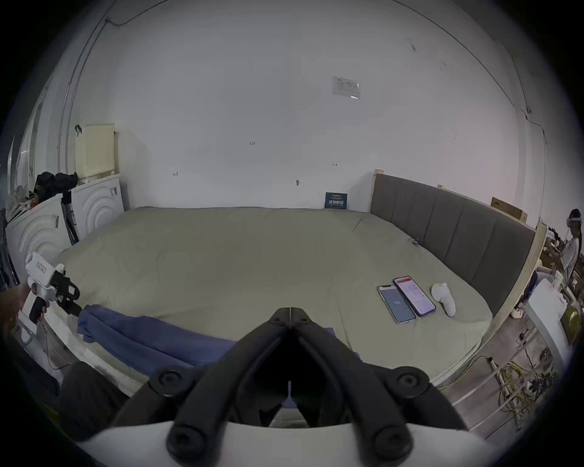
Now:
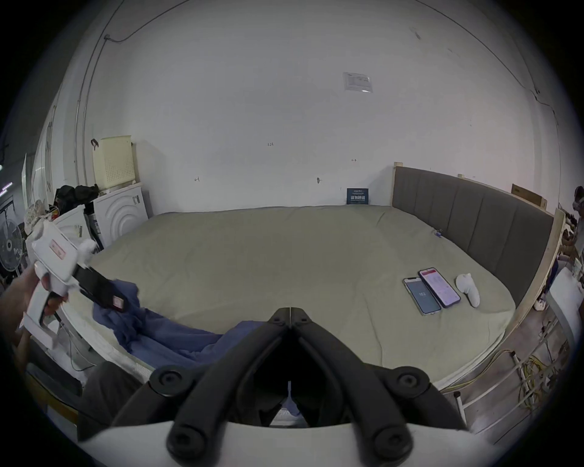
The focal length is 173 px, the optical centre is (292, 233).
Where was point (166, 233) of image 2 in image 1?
[141, 228]
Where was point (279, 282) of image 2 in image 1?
[251, 285]
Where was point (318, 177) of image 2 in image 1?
[297, 179]
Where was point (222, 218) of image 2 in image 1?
[198, 215]
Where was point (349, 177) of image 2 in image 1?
[329, 181]
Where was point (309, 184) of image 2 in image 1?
[288, 185]
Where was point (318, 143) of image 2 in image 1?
[300, 145]
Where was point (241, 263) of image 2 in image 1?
[213, 264]
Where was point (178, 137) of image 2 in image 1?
[161, 129]
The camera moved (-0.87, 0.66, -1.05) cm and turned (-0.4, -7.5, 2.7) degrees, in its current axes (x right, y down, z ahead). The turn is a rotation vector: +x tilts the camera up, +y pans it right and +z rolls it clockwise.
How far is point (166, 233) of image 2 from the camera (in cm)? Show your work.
Same point in image 1: (141, 228)
Lens distortion: too large to triangulate
Depth by eye ≈ 84.3 cm
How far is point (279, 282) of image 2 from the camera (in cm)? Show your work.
Same point in image 1: (251, 285)
Lens distortion: small
Without the rotation = (251, 285) rotated by (0.4, 7.5, -2.7) degrees = (277, 284)
Shift in x = 277 - 279 = -2 px, too small to triangulate
Depth by eye ≈ 48.3 cm
